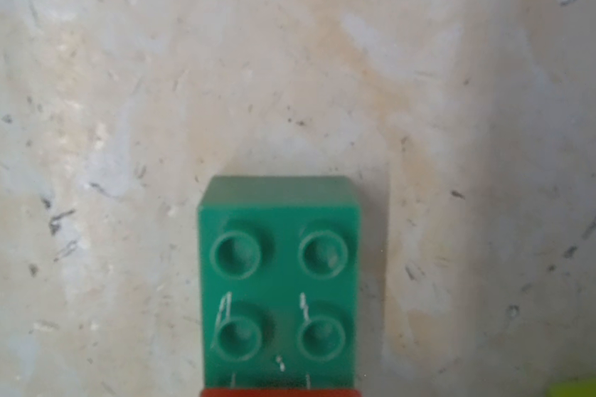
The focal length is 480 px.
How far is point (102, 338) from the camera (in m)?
0.116
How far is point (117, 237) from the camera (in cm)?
11.1
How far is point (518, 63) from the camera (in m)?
0.103
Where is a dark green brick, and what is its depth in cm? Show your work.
Location: (277, 225)
Opposite edges: (200, 282), (358, 282)
Size in pixels = 358 − 200 = 158 px
Physical size ≈ 3.0 cm
Depth = focal length × physical size ÷ size in pixels = 480 × 3.0 ÷ 158 = 9.1 cm
